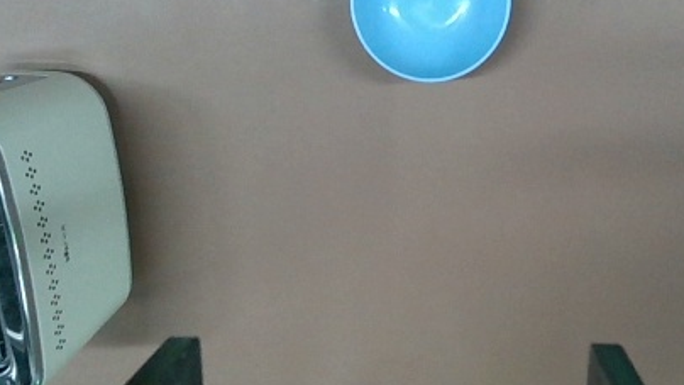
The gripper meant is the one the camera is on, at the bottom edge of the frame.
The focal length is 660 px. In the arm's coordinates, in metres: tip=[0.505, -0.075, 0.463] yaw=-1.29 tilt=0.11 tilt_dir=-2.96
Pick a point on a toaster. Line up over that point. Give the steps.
Toaster: pixel (9, 212)
Where the gripper would land: (431, 98)
Offset right in the image: about -0.305 m
Offset up in the image: about -0.054 m
Image right, in the arm's axes = (cos(yaw), sin(yaw)) = (cos(-1.29), sin(-1.29)) = (0.277, -0.961)
Image up, in the arm's axes = (-sin(yaw), cos(yaw)) = (0.961, 0.277)
Move = offset right * image right + offset up * image up = -0.305 * (0.277, -0.961) + (-0.054) * (0.961, 0.277) = (-0.136, 0.278) m
Target = tip + move = (0.505, -0.075) + (-0.136, 0.278) = (0.369, 0.203) m
Distance to move = sqrt((-0.136)^2 + 0.278^2) = 0.309 m
Lined up already (within 0.02 m)? 0.309 >= 0.02, so no
